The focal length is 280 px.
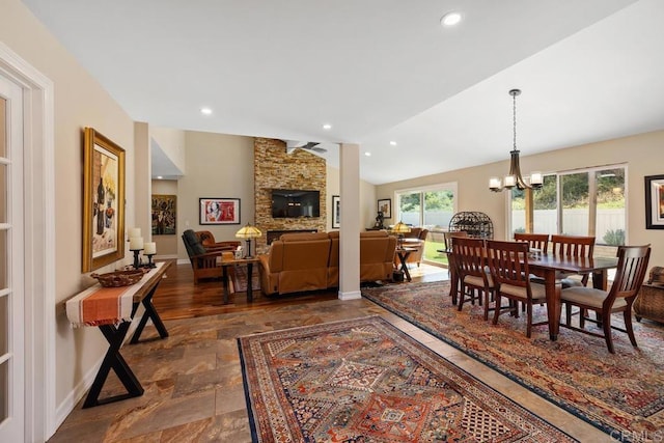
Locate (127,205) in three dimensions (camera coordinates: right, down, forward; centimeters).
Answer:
(-208, -16, 288)

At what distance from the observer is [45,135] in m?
1.55

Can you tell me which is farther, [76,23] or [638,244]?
[638,244]

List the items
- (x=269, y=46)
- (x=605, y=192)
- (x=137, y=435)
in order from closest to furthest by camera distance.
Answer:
(x=137, y=435) → (x=269, y=46) → (x=605, y=192)

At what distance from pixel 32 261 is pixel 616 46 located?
482cm

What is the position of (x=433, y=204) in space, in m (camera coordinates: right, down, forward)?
(2.78, -0.46, 7.78)

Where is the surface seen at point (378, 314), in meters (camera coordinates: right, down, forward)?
(0.58, 1.16, 3.53)

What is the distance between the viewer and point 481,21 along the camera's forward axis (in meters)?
1.67

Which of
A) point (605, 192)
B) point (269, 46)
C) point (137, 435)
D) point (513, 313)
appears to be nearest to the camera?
point (137, 435)

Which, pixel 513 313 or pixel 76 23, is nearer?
pixel 76 23

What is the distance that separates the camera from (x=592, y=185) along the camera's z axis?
14.7ft

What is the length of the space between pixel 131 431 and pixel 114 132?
2.43 m

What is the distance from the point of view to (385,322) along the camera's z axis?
3.27m

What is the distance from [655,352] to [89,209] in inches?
184

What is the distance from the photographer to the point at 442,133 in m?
5.28

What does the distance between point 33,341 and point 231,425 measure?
1.16 m

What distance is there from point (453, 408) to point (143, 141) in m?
3.95

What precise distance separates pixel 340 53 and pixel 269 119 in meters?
1.56

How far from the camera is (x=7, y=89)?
139 cm

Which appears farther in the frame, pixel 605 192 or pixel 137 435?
pixel 605 192

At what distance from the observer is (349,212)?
14.0 feet

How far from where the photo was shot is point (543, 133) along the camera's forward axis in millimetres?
4477

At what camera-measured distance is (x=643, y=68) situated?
9.43 feet
